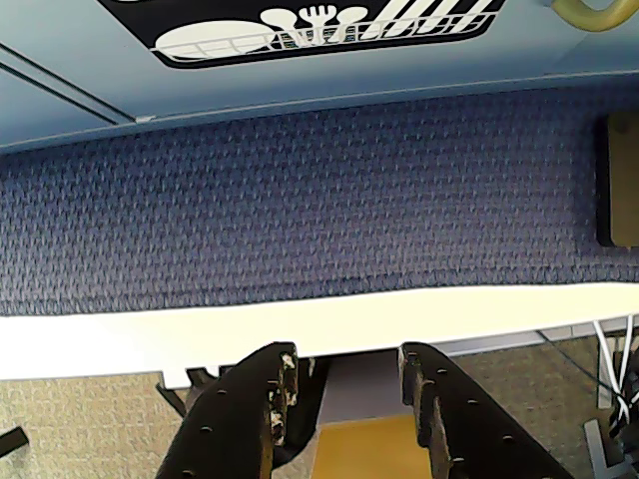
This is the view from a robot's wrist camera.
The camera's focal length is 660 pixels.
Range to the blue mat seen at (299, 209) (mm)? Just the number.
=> 400
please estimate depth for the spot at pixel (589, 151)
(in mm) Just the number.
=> 397
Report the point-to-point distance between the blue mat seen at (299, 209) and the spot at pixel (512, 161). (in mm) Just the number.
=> 134
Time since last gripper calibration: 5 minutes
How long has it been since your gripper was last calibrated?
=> 5 minutes
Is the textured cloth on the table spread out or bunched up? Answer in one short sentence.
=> It is spread out flat on the table.
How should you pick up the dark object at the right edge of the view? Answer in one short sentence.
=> Move right until you can see all of it, then grip it gently by its sides.
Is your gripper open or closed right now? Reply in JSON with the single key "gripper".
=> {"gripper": "open"}
